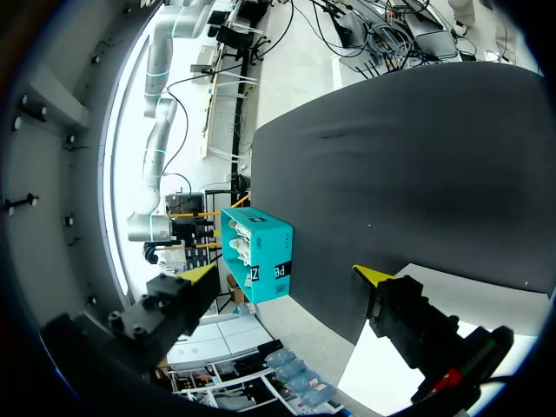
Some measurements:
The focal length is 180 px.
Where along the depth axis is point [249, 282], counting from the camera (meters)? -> The depth is 0.718 meters.
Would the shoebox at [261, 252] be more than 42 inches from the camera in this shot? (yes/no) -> no
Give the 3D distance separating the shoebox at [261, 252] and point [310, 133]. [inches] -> roughly 15.9 inches
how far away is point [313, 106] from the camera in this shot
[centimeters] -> It's 50.5 centimeters away.
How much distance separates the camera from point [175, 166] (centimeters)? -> 277.6 centimeters.
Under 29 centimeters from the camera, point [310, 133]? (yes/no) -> no
